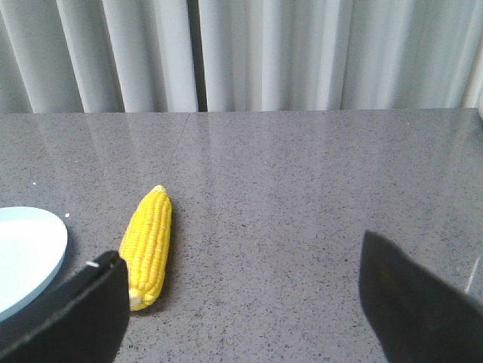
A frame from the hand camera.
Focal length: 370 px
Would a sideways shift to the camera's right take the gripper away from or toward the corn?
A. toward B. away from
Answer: B. away from
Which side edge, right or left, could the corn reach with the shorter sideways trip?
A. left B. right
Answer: A. left
